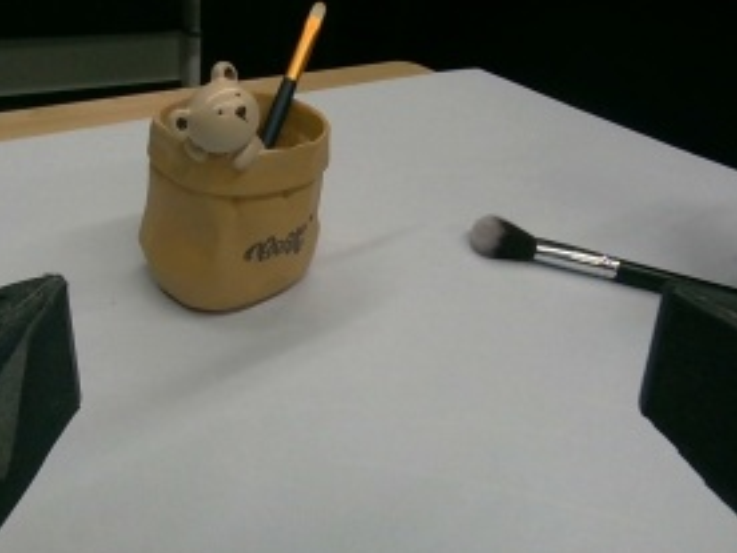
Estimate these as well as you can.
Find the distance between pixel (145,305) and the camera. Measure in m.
0.252 metres.
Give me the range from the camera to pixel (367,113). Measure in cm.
Estimated at 50.1 centimetres.
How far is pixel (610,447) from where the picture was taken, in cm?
Maybe 24.1 centimetres.
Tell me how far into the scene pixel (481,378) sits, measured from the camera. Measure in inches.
It's roughly 10.2 inches from the lens.
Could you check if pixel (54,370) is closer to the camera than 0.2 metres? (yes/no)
yes
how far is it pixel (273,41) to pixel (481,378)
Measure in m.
Looks like 2.263 metres.
